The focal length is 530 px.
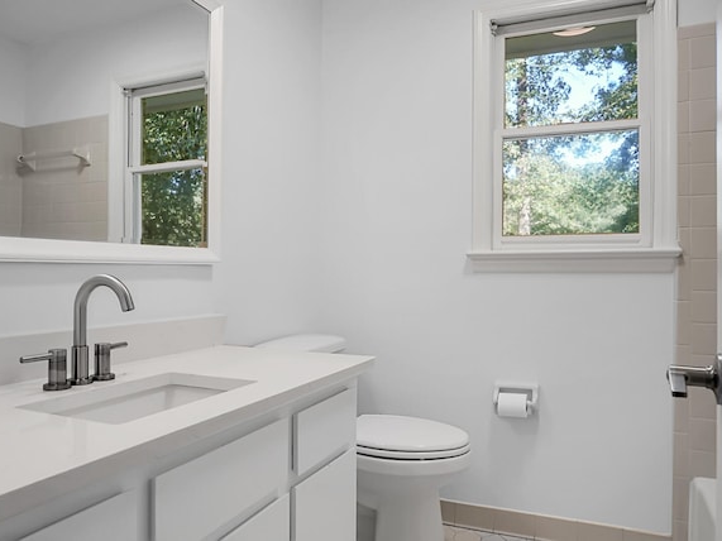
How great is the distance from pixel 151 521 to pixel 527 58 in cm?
215

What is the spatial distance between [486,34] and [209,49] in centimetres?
113

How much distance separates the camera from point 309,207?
7.80 feet

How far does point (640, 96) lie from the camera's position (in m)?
2.03

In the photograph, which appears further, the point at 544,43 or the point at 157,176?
the point at 544,43

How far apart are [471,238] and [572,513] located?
115cm

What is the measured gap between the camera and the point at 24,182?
3.91ft

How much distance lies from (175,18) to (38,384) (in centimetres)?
113

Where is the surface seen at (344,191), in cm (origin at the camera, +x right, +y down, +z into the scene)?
(-8, -36, 244)

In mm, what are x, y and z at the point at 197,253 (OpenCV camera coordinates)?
(-520, -54, 1696)

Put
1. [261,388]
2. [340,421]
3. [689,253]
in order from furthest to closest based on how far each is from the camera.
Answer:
[689,253] → [340,421] → [261,388]

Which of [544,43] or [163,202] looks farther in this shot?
[544,43]

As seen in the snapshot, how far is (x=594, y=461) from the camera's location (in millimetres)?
2021

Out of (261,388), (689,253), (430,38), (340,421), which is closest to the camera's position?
(261,388)

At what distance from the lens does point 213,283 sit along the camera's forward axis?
179cm

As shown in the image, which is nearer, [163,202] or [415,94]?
[163,202]

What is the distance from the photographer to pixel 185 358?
1.49m

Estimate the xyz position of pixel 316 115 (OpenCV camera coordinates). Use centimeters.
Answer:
(-20, -72, 245)

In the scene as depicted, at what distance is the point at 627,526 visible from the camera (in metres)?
1.98

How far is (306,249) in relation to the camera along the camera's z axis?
236 cm

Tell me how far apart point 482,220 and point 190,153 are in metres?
1.16

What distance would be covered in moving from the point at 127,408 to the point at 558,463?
5.33 ft

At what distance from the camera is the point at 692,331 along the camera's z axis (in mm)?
1891
